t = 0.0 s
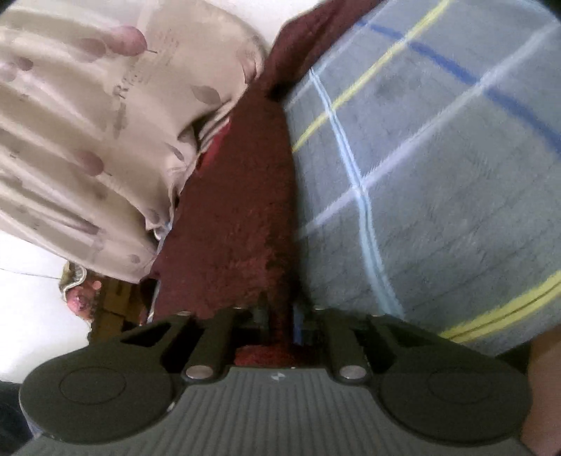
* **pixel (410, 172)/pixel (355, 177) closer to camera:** pixel (410, 172)
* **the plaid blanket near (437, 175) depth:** 114 mm
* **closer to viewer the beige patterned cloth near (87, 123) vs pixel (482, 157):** pixel (482, 157)
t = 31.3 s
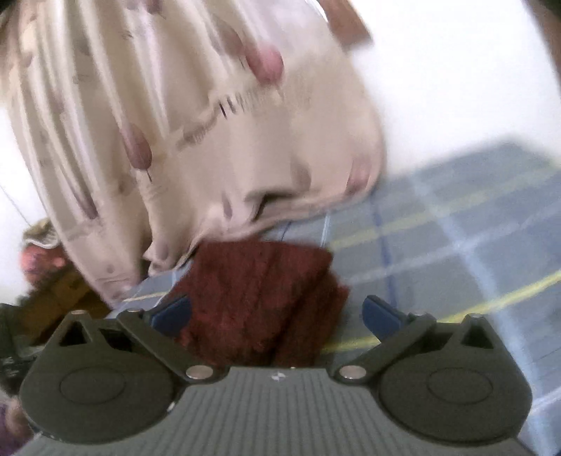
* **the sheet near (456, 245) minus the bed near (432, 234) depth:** -47 mm
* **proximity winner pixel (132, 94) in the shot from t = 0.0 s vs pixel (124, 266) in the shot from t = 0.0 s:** pixel (132, 94) in the shot from t = 0.0 s
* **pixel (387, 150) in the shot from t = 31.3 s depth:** 529 mm
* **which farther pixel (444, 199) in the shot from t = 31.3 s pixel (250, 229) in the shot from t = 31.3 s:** pixel (250, 229) in the shot from t = 31.3 s
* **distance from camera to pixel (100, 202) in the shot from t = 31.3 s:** 723 mm
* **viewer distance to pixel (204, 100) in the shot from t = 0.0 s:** 597 mm
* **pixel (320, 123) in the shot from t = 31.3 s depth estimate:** 547 mm
